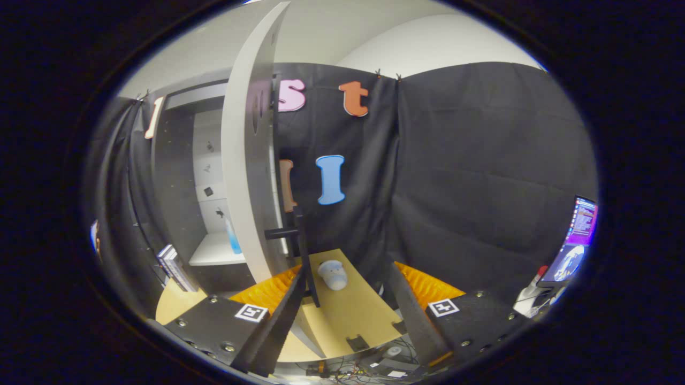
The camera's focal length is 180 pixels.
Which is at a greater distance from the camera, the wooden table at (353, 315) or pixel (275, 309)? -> The wooden table at (353, 315).
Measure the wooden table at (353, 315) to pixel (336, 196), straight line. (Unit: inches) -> 29.1 in.
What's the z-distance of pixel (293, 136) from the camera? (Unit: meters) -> 0.838 m.
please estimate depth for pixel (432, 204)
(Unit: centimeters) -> 83.2 cm.
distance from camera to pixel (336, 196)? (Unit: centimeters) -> 104.1 cm.
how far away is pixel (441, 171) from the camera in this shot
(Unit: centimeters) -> 75.1 cm.
